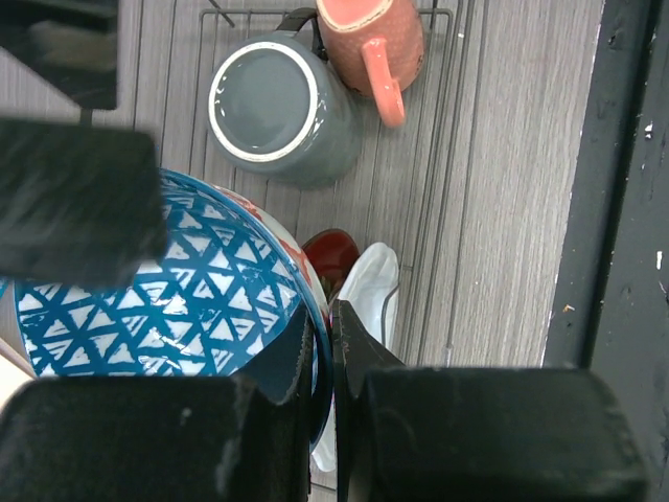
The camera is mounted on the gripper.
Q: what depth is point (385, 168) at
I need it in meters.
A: 0.337 meters.
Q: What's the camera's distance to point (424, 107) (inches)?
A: 12.8 inches.
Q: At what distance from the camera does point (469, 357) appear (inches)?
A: 13.0 inches.
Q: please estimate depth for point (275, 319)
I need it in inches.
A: 6.4 inches.
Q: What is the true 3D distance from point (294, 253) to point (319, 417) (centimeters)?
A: 4.8 centimeters.
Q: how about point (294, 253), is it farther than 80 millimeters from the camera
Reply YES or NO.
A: YES.
